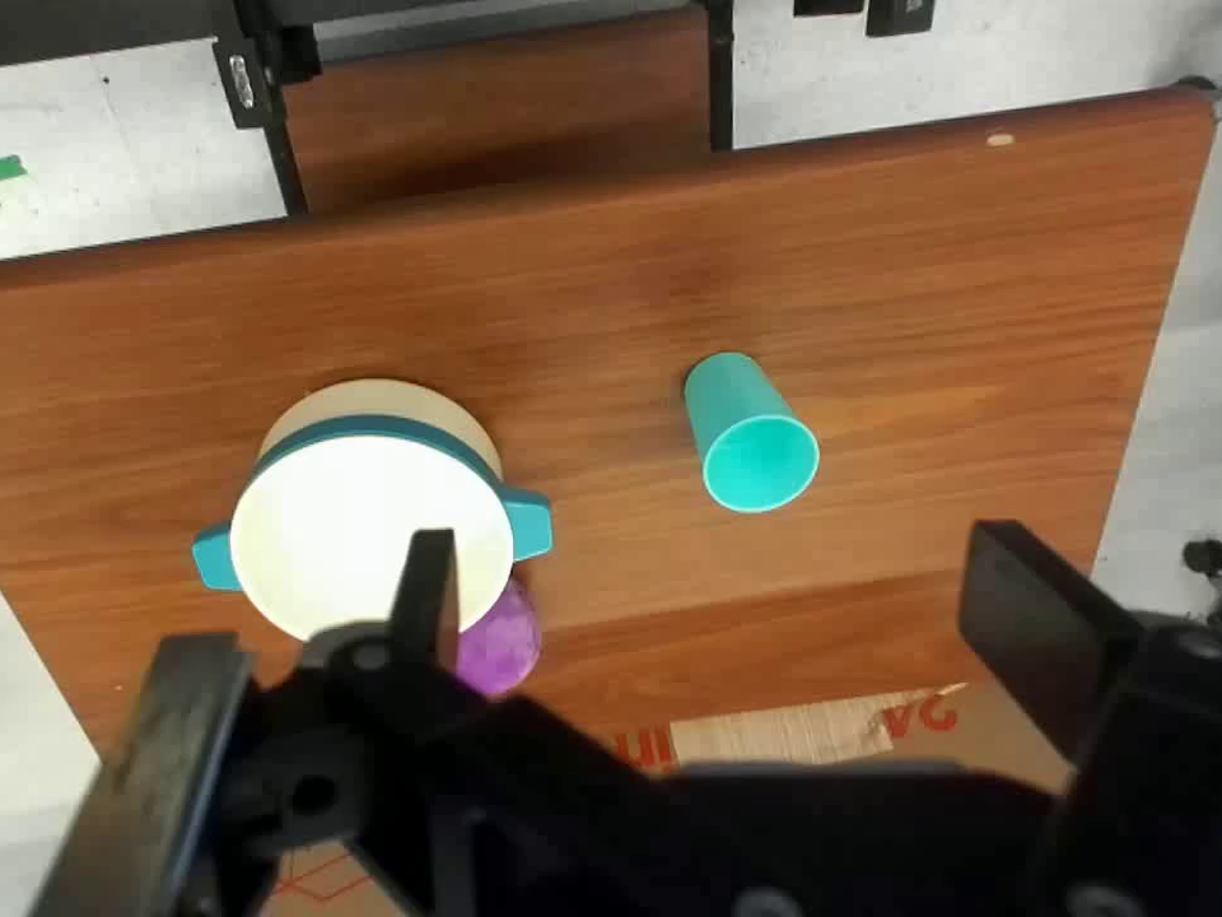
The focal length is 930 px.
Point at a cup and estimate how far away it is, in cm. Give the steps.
Location: (754, 441)
Endpoints: (689, 373), (790, 500)
Size in pixels = sqrt((790 - 689)^2 + (500 - 373)^2) = 162 px
True size: about 7.5 cm
Depth = focal length * true size / size in pixels = 930 * 7.5 / 162 = 43.1 cm
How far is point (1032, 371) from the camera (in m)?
0.460
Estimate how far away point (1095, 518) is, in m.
0.517
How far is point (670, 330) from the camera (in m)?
0.432
